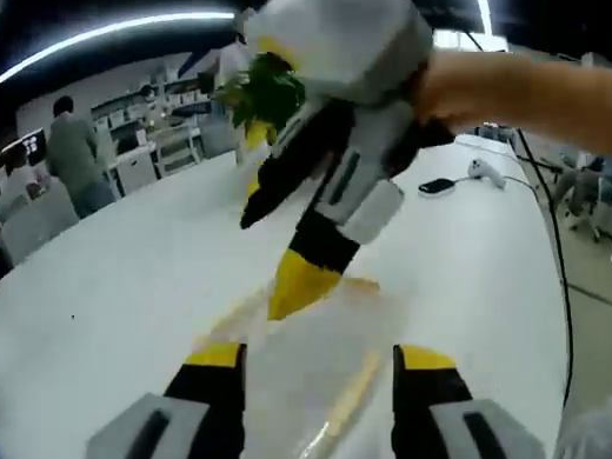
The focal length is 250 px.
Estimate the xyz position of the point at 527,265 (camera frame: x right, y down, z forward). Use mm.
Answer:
(339, 55, 264)

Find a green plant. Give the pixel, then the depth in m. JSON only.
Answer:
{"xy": [265, 86], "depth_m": 0.416}

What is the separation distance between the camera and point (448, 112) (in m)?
0.11

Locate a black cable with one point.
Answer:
(559, 247)

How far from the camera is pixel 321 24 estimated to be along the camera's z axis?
72mm

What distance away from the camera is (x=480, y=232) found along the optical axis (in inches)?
14.04

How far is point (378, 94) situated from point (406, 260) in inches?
10.75

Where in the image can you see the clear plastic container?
[314, 392]

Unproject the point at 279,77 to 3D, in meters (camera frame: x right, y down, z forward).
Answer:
(-0.054, -0.288, 0.406)

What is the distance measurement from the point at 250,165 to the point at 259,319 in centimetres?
65.3

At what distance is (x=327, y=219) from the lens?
11.3 centimetres

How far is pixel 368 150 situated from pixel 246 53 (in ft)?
4.96

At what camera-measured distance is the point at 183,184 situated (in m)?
0.76

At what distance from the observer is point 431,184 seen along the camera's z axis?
51.7 cm

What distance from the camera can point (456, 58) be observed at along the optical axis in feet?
0.29

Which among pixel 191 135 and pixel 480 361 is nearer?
pixel 480 361

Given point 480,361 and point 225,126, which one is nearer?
point 480,361

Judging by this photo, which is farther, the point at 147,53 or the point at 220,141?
the point at 147,53

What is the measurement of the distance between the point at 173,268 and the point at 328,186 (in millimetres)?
339

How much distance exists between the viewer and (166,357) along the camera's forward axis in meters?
0.22

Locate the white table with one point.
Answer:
[100, 292]
